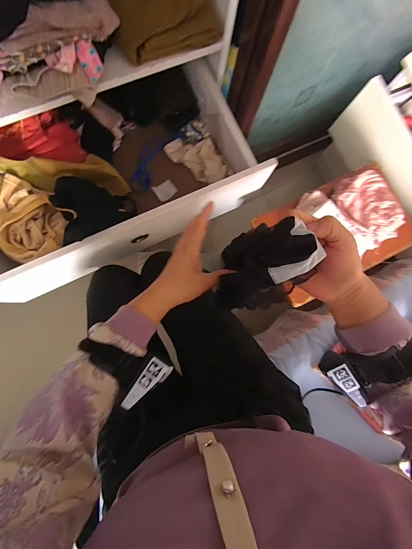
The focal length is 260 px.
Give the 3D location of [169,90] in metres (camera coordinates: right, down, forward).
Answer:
(-0.092, -0.463, 0.664)

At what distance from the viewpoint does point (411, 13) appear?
0.597 meters

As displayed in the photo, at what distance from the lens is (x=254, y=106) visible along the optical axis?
575 millimetres

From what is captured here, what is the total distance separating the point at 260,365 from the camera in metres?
0.453

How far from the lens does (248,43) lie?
0.478 metres

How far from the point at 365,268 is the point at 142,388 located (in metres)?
0.543

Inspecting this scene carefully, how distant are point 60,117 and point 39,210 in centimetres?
21.5

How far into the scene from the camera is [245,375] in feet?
1.394

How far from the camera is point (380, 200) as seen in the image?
1.870 ft

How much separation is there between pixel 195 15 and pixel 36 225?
481mm

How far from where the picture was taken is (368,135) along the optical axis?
2.217 ft

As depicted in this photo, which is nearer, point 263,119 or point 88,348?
point 88,348

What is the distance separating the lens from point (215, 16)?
0.469 meters

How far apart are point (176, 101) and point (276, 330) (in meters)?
0.644

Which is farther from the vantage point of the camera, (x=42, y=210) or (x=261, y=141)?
(x=261, y=141)

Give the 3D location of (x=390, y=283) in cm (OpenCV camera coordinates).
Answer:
(42.1, 2.0, 60.1)

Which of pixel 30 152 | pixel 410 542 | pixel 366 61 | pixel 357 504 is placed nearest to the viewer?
pixel 410 542

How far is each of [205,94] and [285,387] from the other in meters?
0.635

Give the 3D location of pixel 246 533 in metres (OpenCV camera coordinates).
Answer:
(0.027, 0.174, 0.178)

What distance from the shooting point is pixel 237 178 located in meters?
0.534

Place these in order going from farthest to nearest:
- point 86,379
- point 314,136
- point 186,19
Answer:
point 314,136
point 186,19
point 86,379

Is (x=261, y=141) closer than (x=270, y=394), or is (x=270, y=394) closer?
(x=270, y=394)

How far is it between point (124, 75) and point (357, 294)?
54.2cm
